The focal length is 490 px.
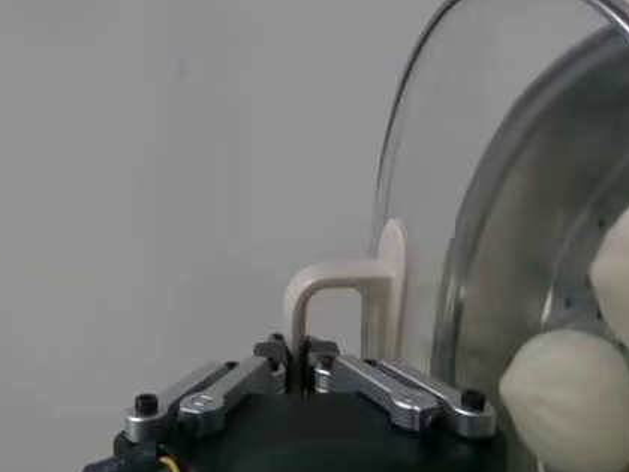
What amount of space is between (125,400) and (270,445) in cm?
41.0

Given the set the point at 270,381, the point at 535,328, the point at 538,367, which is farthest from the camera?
the point at 535,328

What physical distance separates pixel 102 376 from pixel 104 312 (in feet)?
0.219

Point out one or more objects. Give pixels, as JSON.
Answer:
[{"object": "round glass lid", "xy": [488, 131]}]

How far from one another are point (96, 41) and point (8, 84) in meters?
0.102

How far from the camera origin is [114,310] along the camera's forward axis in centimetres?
48.4

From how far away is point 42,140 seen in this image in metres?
0.474

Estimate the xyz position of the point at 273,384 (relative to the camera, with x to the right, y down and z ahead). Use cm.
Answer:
(-1.6, 5.8, 19.1)

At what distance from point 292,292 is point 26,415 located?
42.0 centimetres

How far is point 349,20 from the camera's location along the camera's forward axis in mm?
491

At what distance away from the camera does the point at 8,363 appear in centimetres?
47.8

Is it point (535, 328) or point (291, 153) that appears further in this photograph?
point (291, 153)

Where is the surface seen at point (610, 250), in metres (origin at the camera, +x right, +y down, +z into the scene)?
(0.123, 0.006, 0.217)

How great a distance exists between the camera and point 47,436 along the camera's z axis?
48.3 cm

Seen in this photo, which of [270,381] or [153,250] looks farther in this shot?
[153,250]

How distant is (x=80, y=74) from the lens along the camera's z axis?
47.5 cm

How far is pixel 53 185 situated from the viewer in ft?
1.562

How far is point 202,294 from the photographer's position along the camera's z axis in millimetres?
491
